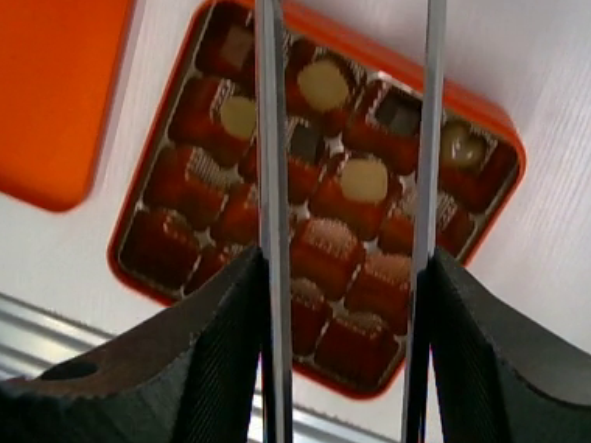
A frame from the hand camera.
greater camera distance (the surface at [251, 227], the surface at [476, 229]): the surface at [251, 227]
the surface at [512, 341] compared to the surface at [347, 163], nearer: the surface at [512, 341]
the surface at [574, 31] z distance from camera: 308 mm
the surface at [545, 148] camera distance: 336 mm
